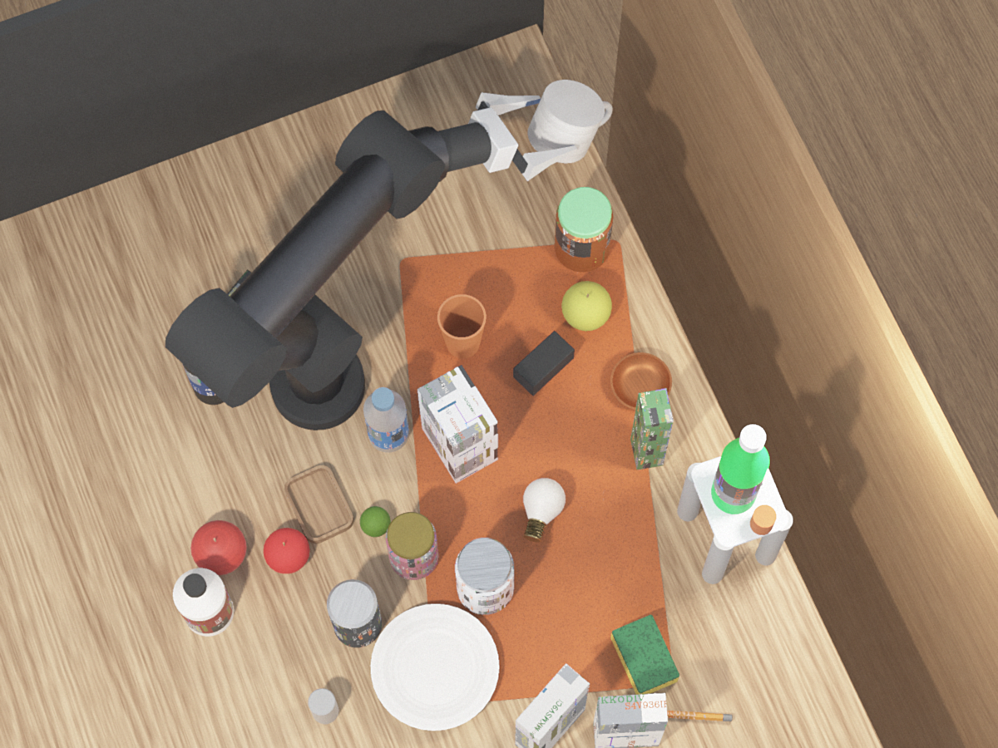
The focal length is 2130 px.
how far away is the block at x=543, y=363 from the camera in this shot
Report lengths in feet. Number only. -> 9.8
how far away is the jar at x=583, y=229 from the camera in this shot
Report lengths in feet. Number only. -> 9.7
how far away is the box at x=458, y=423 from the camera in this shot
Report lengths in feet. Number only. -> 9.3
how far away is point x=550, y=571 from the camera in this shot
Report lengths in feet. Number only. -> 9.6
how far away is the cylinder at x=763, y=519 from the camera in this shot
Report lengths in feet. Number only. -> 8.9
how far away is point x=600, y=135 from the camera in this shot
Report lengths in feet. Number only. -> 13.6
what depth is point x=757, y=318 at
Report lengths in feet. Number only. -> 10.7
